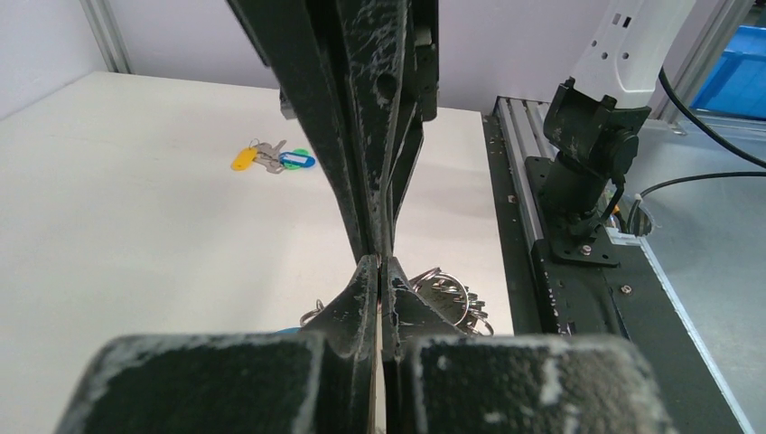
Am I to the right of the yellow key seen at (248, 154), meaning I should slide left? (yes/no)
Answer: Yes
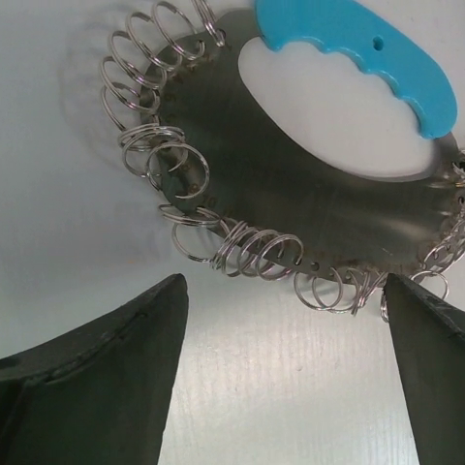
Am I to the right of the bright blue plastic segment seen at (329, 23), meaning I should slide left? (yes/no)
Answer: No
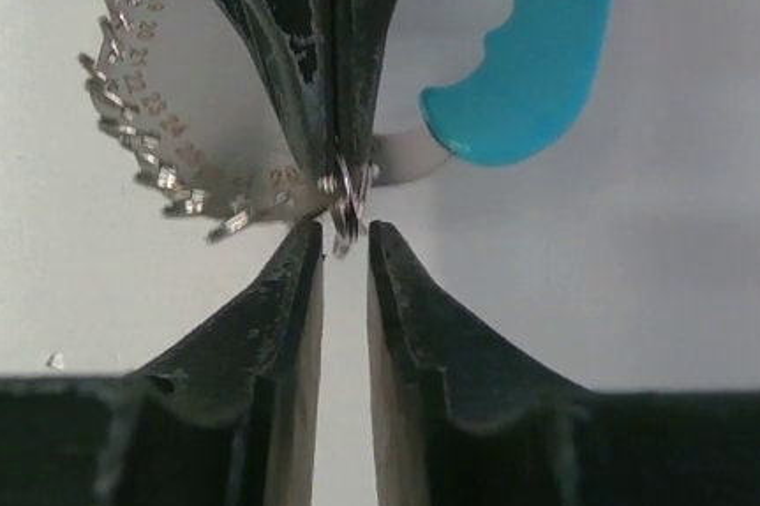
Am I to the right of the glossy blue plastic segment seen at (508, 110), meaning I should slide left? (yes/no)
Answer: No
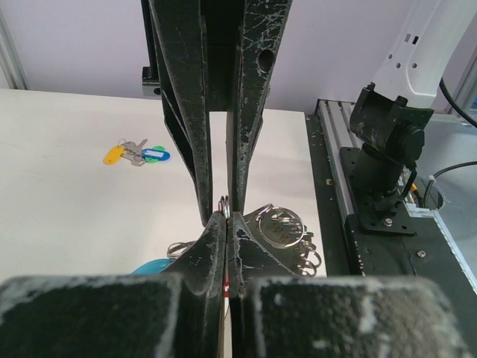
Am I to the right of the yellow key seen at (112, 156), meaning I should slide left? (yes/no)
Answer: Yes
